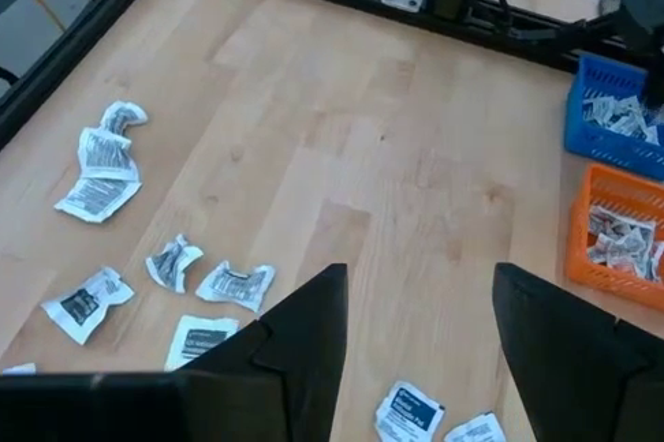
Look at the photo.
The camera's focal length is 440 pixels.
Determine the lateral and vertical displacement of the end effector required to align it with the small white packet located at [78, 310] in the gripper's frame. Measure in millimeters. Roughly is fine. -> Approximately 246 mm to the left and 143 mm down.
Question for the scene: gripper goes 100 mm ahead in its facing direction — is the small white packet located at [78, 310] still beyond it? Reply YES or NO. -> YES
